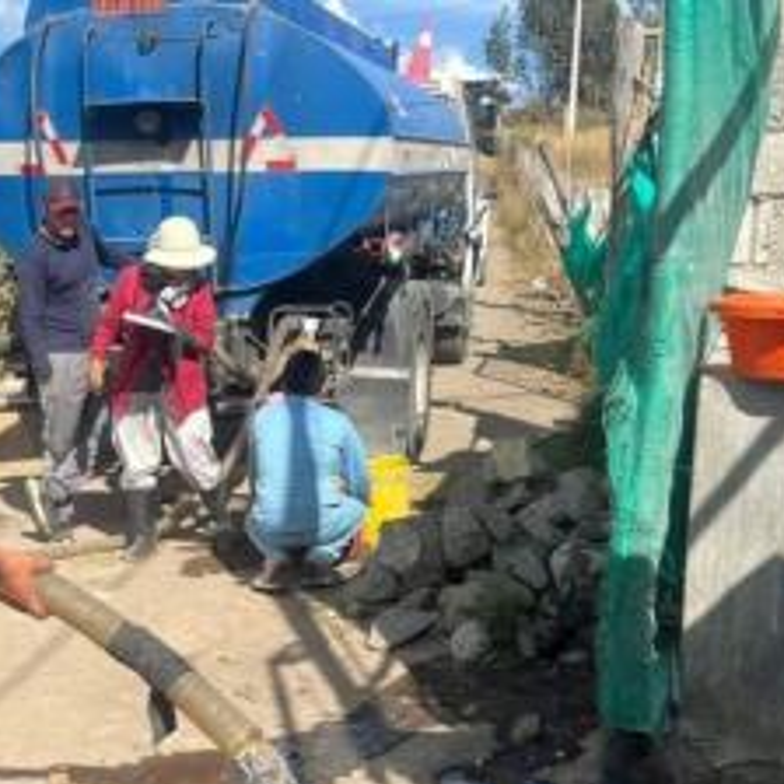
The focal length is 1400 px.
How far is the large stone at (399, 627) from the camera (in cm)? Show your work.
Endpoints: (367, 641), (438, 615)
Actual span ≈ 31.4 cm
Span in pixels = sqrt((438 - 367)^2 + (641 - 615)^2) = 76 px
Distance = focal length * actual span / span in pixels = 1400 * 31.4 / 76 = 578.4 cm
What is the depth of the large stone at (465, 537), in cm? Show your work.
Endpoints: (464, 505), (464, 570)
Actual span ≈ 28.2 cm
Span in pixels = 570 - 505 = 65 px
Distance = focal length * actual span / span in pixels = 1400 * 28.2 / 65 = 607.4 cm
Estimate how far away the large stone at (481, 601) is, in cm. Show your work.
Endpoints: (440, 597), (534, 597)
Actual span ≈ 37.4 cm
Span in pixels = 534 - 440 = 94 px
Distance = focal length * actual span / span in pixels = 1400 * 37.4 / 94 = 557.0 cm
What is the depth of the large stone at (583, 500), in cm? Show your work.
Endpoints: (580, 467), (580, 523)
Actual span ≈ 24.4 cm
Span in pixels = 523 - 467 = 56 px
Distance = focal length * actual span / span in pixels = 1400 * 24.4 / 56 = 610.0 cm
